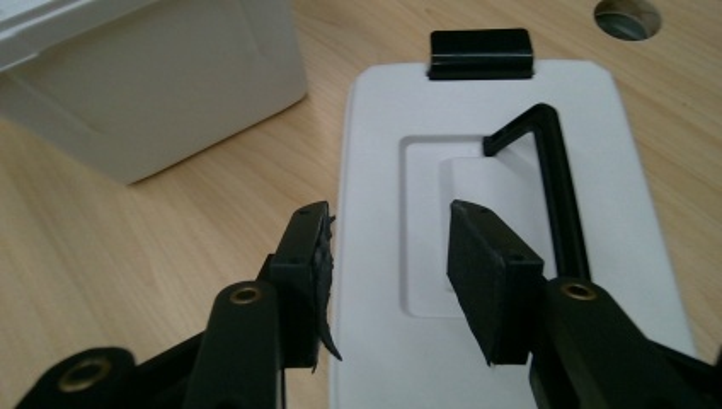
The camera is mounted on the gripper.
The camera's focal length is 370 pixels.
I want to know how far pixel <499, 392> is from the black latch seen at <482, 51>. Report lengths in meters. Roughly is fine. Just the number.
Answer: 0.20
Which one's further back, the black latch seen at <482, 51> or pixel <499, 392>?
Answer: black latch seen at <482, 51>
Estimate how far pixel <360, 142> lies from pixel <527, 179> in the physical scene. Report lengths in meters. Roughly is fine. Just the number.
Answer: 0.10
